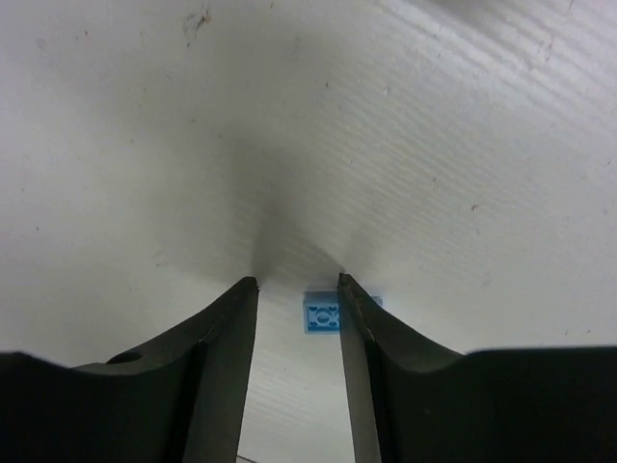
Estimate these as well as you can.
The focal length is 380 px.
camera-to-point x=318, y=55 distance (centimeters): 11.6
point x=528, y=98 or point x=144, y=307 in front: point x=528, y=98
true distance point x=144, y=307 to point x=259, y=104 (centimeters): 9.9
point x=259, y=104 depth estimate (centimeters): 12.3
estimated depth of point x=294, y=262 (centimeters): 14.9
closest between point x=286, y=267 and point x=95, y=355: point x=286, y=267
